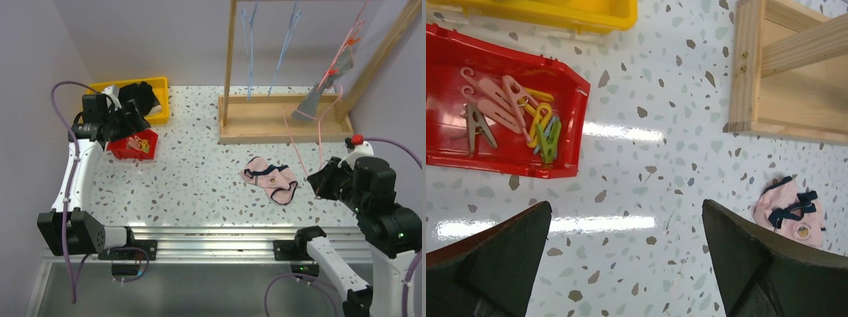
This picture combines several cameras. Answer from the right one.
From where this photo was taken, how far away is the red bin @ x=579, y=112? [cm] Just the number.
31
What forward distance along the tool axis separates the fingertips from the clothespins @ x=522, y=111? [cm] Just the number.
16
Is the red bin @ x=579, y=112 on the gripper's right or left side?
left
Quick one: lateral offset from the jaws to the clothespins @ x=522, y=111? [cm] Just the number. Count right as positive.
-13
